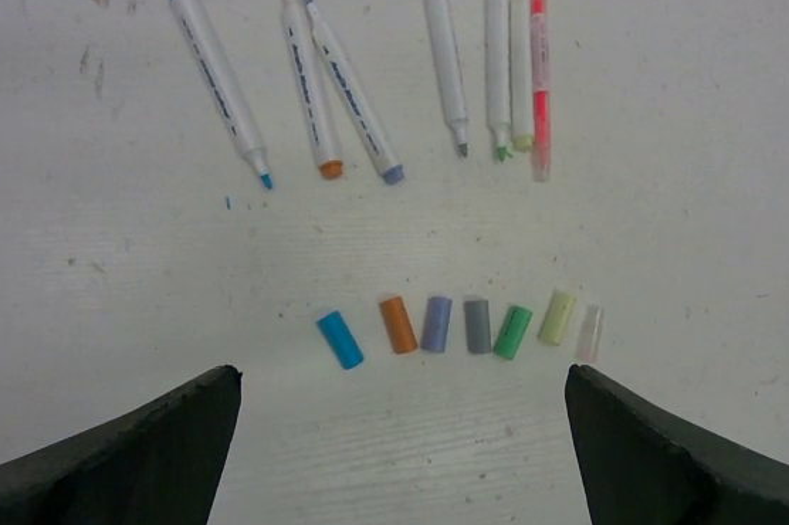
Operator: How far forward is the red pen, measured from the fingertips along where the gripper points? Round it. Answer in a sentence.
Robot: Along the gripper's pointing direction, the red pen lies ahead of the fingertips by 0.27 metres.
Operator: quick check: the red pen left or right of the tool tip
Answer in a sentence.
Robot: To center on the red pen, the arm must translate right.
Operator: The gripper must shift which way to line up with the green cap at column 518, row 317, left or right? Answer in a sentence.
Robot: In the photo, the green cap at column 518, row 317 is found to the right of the gripper.
